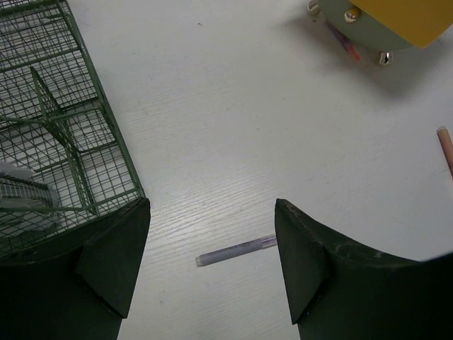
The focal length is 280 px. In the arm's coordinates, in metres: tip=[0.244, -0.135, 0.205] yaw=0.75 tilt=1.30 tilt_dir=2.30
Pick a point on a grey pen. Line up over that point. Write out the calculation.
Grey pen: at (211, 258)
Spot straight below the gripper: (202, 254)
Gap right in the image ≈ 0.010 m
Gap up in the image ≈ -0.004 m
Image right, in the arm's axes = (cos(yaw), sin(yaw)) = (cos(0.75), sin(0.75)) = (0.732, 0.682)
Image up, in the arm's axes = (-sin(yaw), cos(yaw)) = (-0.682, 0.732)
Move = gap right × image right + gap up × image up = 0.010 × (0.732, 0.682) + (-0.004) × (-0.682, 0.732) = (0.010, 0.004) m
Goal = tip + move = (0.244, -0.135) + (0.010, 0.004) = (0.254, -0.131) m
Distance to move = √(0.010² + 0.004²) = 0.011 m
Lined up already (within 0.02 m)? 0.011 < 0.02, so yes
